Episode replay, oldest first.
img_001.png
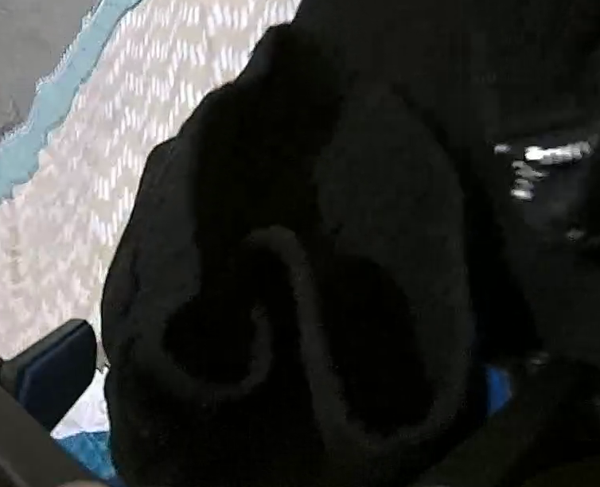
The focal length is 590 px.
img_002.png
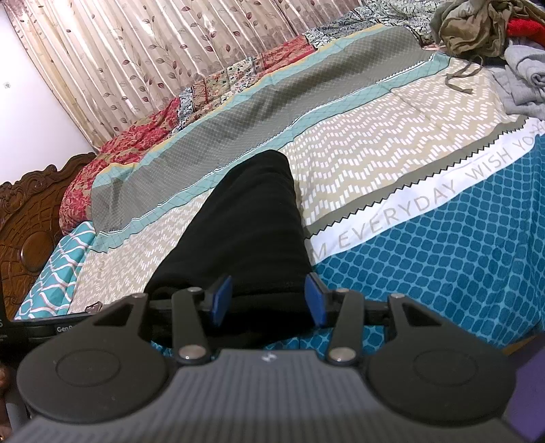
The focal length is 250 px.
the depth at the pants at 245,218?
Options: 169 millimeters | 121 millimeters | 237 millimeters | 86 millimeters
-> 237 millimeters
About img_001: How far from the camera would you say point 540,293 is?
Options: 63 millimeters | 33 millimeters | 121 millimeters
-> 121 millimeters
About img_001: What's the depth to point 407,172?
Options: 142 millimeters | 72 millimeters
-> 142 millimeters
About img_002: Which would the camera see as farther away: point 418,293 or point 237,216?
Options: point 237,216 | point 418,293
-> point 237,216
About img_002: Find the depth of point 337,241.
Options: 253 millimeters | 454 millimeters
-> 253 millimeters
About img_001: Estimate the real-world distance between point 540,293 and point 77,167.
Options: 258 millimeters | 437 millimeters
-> 437 millimeters
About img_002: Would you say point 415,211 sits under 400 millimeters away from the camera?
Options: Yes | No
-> Yes
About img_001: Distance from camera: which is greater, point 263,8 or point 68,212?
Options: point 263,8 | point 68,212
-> point 68,212
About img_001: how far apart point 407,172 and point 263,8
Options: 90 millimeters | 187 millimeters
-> 187 millimeters
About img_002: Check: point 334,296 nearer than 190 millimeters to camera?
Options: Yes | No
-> Yes
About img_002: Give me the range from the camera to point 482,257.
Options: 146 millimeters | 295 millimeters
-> 146 millimeters
